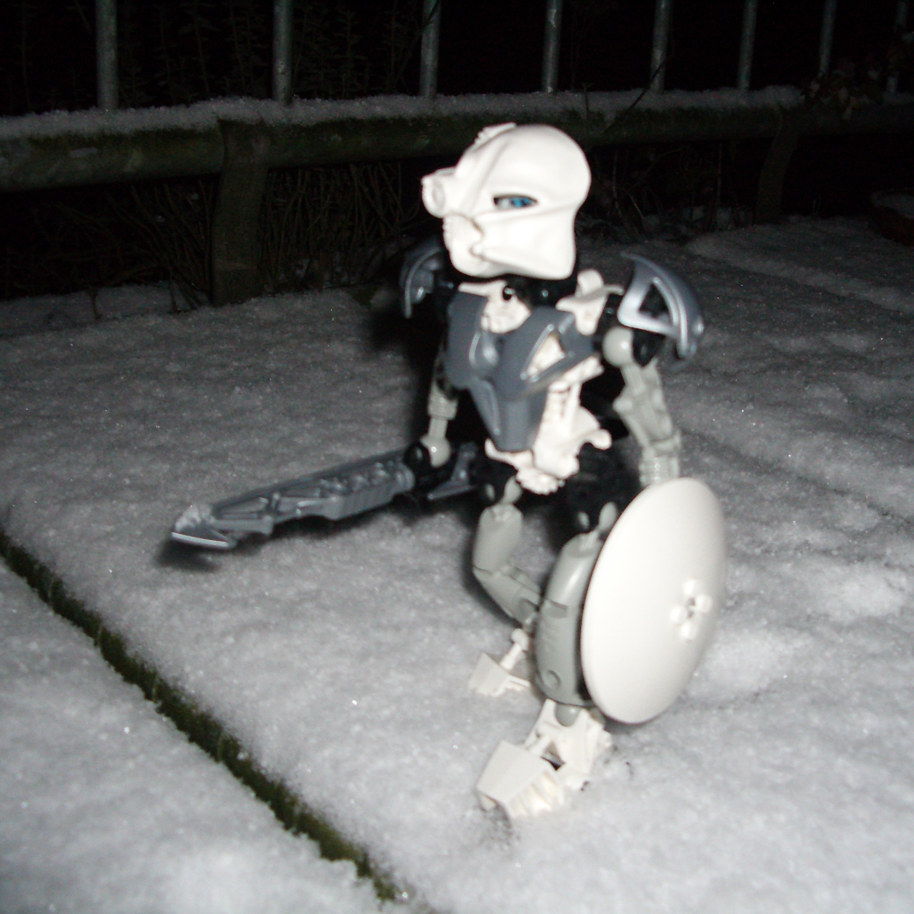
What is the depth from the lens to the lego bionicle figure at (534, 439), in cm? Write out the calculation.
Edge pixels: (562, 131), (199, 547)
Actual size across the line of sight ≈ 15.5 cm
Apparent size = √((562 − 199)² + (547 − 131)²) = 552 px
Focal length ≈ 1230 px
Depth = focal length × actual size ÷ apparent size = 1230 × 15.5 ÷ 552 = 34.5 cm
